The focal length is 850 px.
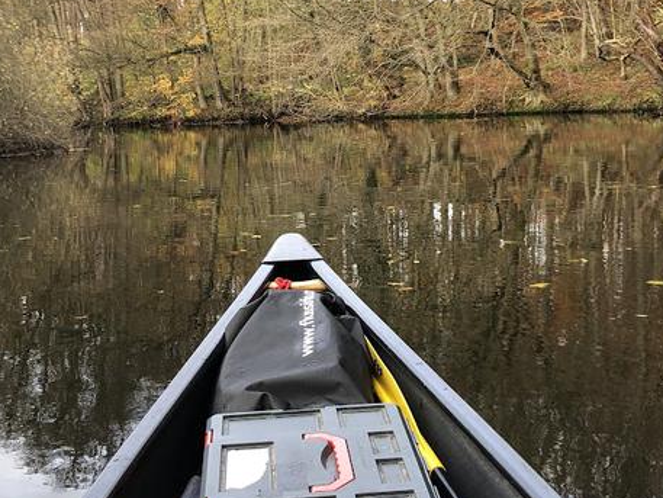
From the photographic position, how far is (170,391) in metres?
3.03

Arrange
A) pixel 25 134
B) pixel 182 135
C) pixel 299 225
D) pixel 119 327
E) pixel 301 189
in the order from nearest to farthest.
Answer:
pixel 119 327 → pixel 299 225 → pixel 301 189 → pixel 25 134 → pixel 182 135

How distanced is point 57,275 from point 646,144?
12.3 meters

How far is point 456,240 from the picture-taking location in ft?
28.1

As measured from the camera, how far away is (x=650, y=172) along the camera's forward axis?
1258 centimetres

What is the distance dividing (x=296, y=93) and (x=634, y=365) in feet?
80.5

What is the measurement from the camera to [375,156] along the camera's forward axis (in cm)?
1728

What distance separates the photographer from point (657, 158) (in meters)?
14.1

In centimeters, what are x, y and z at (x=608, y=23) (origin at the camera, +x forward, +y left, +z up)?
(2587, -848, 688)

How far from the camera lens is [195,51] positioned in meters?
30.0

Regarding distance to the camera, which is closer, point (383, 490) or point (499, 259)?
point (383, 490)

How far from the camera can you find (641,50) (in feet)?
74.2

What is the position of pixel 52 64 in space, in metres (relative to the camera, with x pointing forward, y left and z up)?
(21.88, 7.18, 4.76)

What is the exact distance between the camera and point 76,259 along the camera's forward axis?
8.50 meters

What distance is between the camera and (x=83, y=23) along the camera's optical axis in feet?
96.7

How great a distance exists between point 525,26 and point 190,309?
1982 centimetres

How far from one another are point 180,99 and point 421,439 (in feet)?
99.5

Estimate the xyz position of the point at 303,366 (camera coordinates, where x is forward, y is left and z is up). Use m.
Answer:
(3.10, 0.10, -0.42)

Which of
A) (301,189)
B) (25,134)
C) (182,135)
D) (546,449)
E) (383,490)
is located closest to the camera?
(383,490)

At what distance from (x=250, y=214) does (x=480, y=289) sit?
4.78m

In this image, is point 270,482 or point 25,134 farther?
point 25,134

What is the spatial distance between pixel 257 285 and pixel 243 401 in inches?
67.9

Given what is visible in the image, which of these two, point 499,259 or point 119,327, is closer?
point 119,327
